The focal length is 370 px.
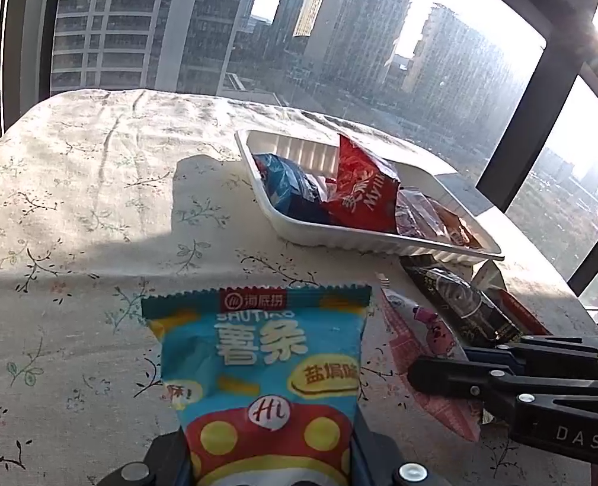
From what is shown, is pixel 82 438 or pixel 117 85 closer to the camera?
pixel 82 438

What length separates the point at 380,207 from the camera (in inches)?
11.94

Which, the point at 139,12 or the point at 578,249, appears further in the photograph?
the point at 578,249

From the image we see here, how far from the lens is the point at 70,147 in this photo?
0.326 metres

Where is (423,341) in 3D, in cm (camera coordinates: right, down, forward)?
(6.3, 4.7, 17.0)

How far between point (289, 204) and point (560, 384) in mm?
222

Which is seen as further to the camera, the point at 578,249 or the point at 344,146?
the point at 578,249

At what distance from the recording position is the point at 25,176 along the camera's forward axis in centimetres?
26.3

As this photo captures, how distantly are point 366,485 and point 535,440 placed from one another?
7.7cm

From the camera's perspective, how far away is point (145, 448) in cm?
12.6

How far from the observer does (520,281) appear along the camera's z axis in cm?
39.2

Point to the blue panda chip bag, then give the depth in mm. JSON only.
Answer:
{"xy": [265, 374], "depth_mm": 89}

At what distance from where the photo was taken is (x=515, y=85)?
0.776m

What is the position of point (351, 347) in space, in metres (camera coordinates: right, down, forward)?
(0.015, 0.029, 0.097)

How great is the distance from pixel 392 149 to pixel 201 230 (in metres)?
0.490

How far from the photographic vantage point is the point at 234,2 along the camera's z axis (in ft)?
1.776

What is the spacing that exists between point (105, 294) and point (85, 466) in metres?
0.103

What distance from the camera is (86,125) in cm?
38.0
